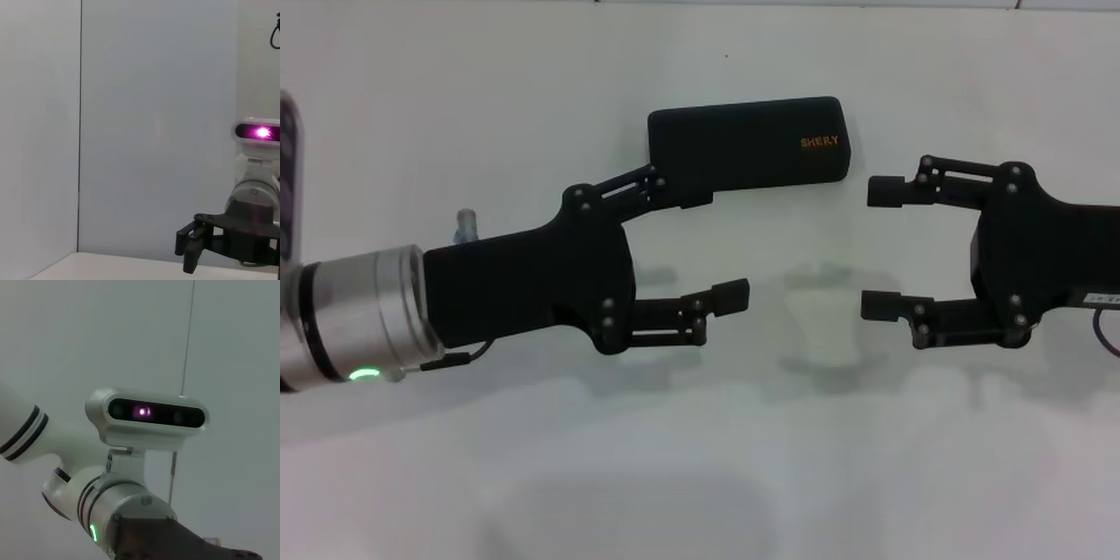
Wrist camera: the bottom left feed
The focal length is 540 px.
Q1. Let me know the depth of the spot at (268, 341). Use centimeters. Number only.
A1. 78.9

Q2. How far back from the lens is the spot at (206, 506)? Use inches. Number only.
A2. 32.3

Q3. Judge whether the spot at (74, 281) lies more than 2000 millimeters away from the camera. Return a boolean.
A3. false

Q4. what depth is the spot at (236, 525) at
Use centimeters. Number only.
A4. 82.5

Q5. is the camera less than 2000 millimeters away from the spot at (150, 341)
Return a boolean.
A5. true

